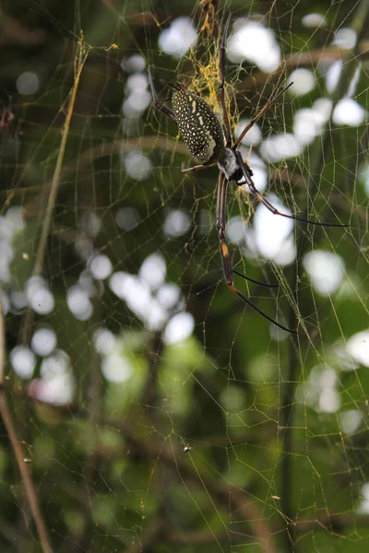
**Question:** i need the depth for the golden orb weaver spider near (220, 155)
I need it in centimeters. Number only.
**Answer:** 27

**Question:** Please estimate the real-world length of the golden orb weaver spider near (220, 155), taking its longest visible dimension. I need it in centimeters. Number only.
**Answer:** 10

